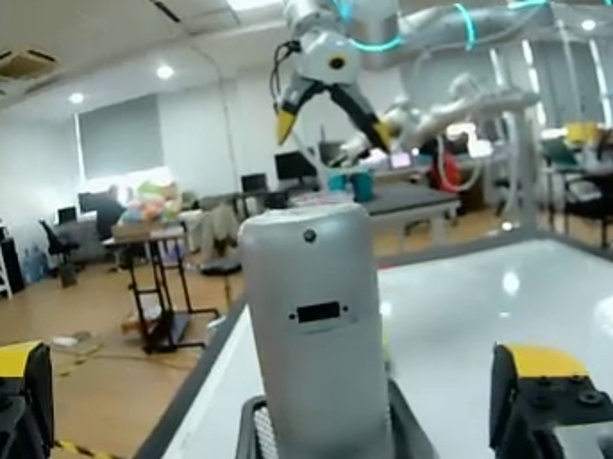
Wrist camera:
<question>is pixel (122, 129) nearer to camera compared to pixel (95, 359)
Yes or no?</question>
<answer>No.</answer>
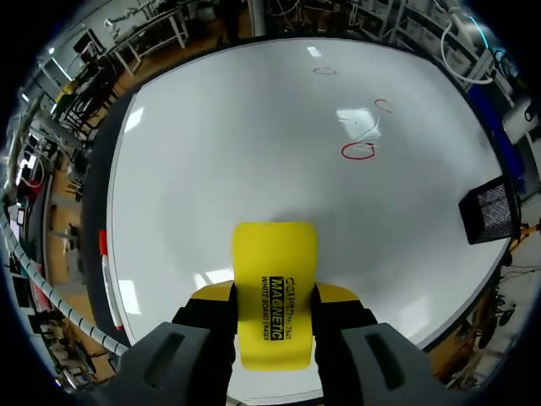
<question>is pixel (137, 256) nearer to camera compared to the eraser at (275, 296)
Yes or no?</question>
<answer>No.</answer>
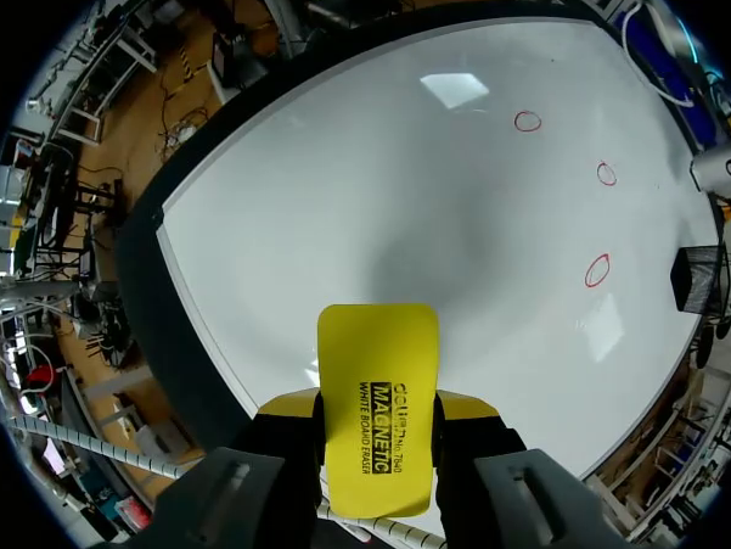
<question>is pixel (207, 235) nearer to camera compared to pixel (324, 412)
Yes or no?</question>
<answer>No.</answer>
